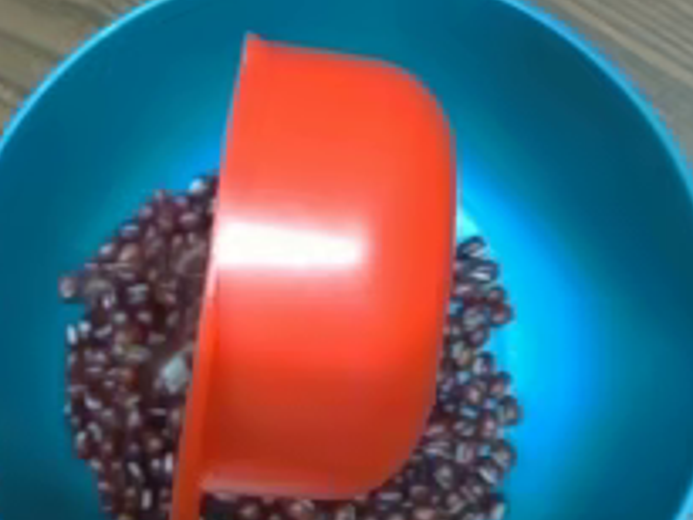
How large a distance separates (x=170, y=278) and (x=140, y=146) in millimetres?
36

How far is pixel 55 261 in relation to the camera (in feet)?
0.914

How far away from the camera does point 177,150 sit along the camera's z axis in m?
0.297

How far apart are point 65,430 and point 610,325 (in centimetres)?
13.7

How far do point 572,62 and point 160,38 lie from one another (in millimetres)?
96

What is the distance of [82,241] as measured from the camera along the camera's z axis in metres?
0.287

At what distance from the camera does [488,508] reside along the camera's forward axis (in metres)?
0.281

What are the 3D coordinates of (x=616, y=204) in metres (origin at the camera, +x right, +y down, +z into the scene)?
(0.062, -0.013, 0.265)

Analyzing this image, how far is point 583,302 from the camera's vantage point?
0.934 ft

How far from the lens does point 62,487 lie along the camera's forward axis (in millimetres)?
259

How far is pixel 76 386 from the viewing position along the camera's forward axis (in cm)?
27.7

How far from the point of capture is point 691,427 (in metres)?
0.235

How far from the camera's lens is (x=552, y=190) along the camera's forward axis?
285mm

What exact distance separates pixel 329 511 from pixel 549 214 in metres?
0.094

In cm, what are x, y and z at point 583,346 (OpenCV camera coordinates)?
(5.8, 2.2, 28.4)

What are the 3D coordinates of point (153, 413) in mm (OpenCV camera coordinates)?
(-49, 39, 273)
